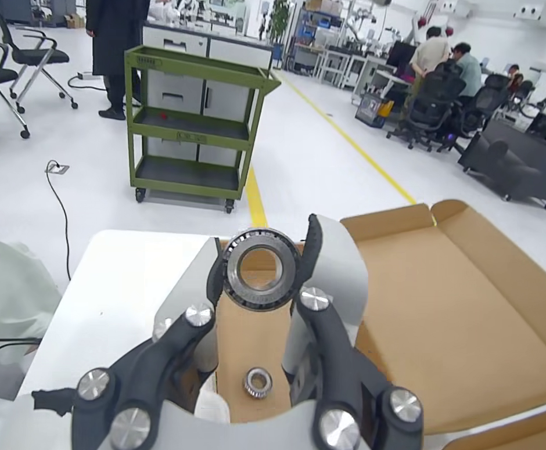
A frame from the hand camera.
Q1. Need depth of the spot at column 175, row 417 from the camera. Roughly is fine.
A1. 6cm.

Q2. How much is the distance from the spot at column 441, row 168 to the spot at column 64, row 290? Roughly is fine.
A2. 361cm.

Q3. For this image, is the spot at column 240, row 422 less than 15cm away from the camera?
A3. No.

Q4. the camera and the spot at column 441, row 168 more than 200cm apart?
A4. Yes.

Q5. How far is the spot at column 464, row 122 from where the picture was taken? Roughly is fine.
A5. 355cm.

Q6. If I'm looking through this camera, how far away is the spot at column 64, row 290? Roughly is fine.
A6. 99cm.

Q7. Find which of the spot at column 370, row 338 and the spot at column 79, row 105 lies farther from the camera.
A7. The spot at column 79, row 105.

